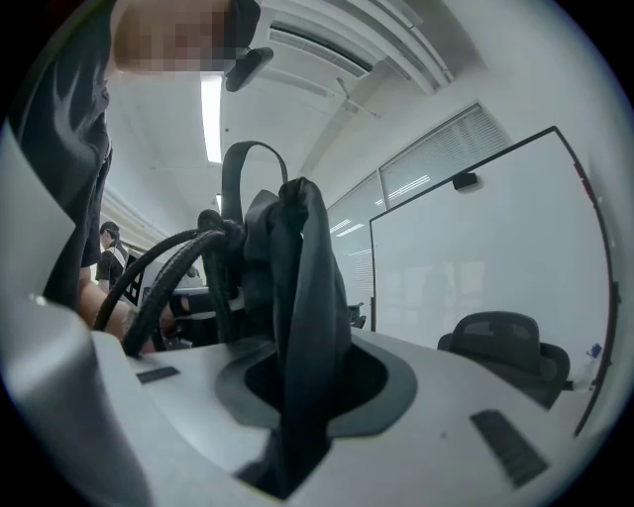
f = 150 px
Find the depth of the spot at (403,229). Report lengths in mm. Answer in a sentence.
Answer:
From the viewpoint of this photo, the spot at (403,229) is 823 mm away.
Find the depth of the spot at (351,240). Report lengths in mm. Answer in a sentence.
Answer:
From the viewpoint of this photo, the spot at (351,240) is 1759 mm away.
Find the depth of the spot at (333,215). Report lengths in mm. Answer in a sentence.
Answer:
From the viewpoint of this photo, the spot at (333,215) is 2152 mm away.
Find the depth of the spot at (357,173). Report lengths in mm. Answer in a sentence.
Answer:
From the viewpoint of this photo, the spot at (357,173) is 1671 mm away.
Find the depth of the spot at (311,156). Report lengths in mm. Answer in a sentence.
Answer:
From the viewpoint of this photo, the spot at (311,156) is 2428 mm away.
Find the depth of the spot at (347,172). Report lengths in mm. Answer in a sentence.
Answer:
From the viewpoint of this photo, the spot at (347,172) is 1840 mm away.
